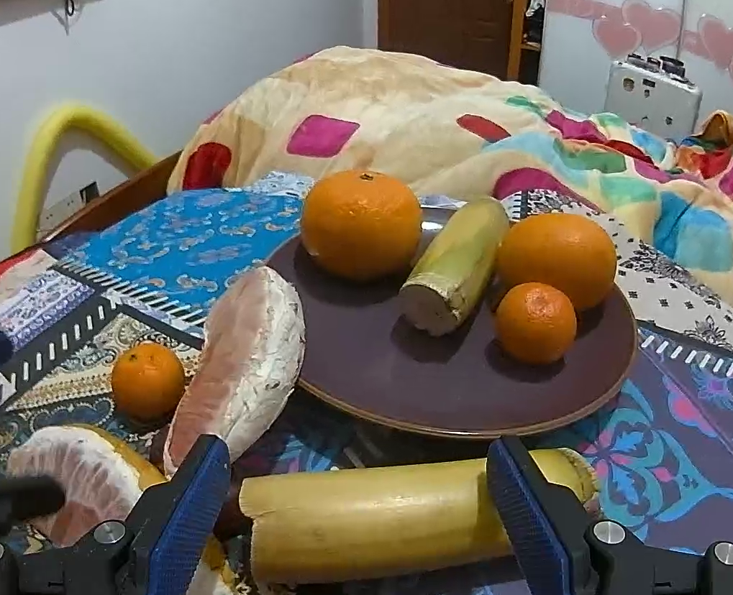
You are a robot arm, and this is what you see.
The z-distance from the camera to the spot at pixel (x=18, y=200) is 91.0 cm.
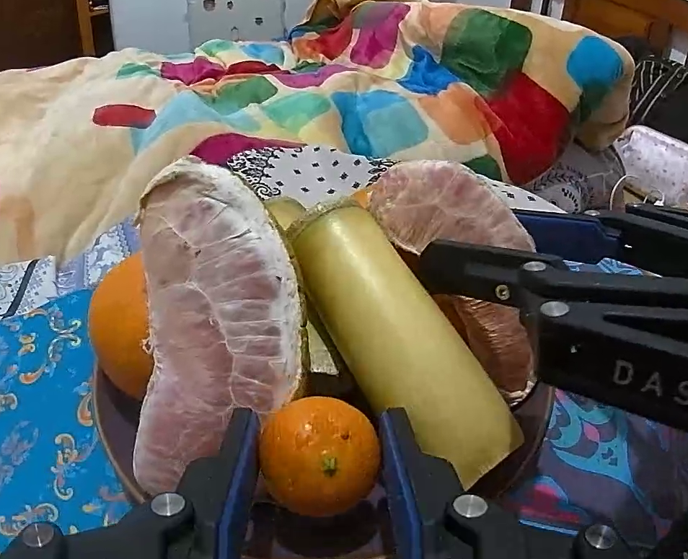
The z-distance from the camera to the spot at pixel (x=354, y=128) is 51.6 cm.
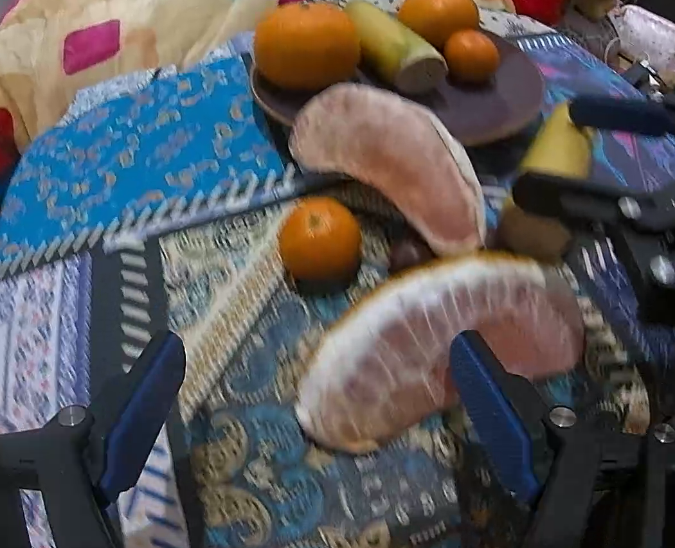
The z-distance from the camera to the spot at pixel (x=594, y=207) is 10.8 cm.
